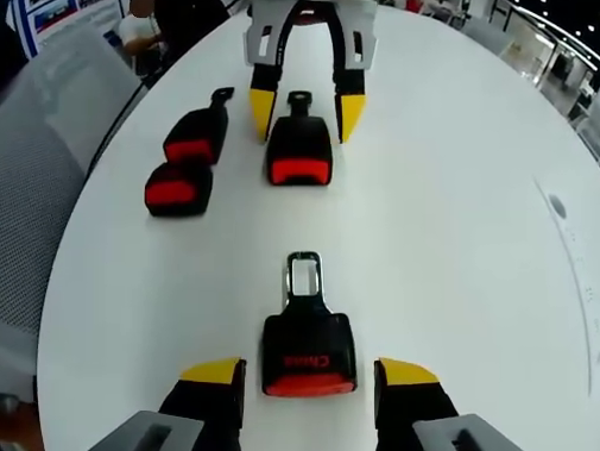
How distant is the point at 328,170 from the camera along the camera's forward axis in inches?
7.58

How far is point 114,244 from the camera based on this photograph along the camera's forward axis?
0.178 m

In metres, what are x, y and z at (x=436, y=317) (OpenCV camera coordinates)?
(0.097, 0.064, 0.152)

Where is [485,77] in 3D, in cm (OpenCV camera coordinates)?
(48.3, -39.8, 44.3)

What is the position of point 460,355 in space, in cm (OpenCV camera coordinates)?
(11.5, 9.1, 13.6)

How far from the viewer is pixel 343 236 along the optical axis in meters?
0.185

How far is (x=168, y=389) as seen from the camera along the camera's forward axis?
0.123 metres

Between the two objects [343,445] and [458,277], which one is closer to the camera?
[343,445]

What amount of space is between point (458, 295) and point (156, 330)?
8.74 inches

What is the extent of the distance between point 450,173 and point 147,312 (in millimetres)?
301

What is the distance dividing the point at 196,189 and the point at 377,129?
197mm

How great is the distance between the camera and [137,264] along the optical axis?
0.169m

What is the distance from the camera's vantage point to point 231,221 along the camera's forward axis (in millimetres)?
189

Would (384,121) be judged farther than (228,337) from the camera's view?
Yes

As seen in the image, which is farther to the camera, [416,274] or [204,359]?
[416,274]

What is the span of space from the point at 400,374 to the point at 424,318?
0.086m

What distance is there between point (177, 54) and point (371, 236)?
1508 millimetres

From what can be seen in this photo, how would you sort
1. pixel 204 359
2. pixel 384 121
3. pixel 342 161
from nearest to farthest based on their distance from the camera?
pixel 204 359, pixel 342 161, pixel 384 121

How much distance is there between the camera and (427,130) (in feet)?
0.863

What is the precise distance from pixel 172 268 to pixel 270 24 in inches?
8.12

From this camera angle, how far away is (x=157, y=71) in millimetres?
1470

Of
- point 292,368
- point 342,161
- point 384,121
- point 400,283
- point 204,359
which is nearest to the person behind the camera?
point 292,368

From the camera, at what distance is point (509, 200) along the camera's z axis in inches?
8.41
